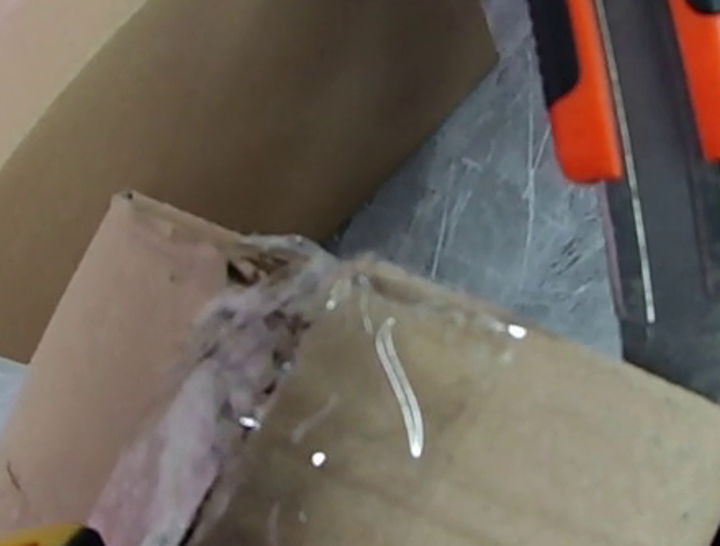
- the carton near (x=472, y=502) to the spot at pixel (x=298, y=396) straight line: 0.03 metres.
- the spot at pixel (x=48, y=293) camera distance: 0.22 metres.
- 3D dist the spot at pixel (x=61, y=103) to the orange-handled utility knife near (x=650, y=76): 0.15 metres.
- nearer item, the spot at pixel (x=61, y=103) vs the spot at pixel (x=298, y=396): The spot at pixel (x=298, y=396).
- est. distance the spot at pixel (x=632, y=314) to the spot at pixel (x=385, y=44): 0.19 metres.
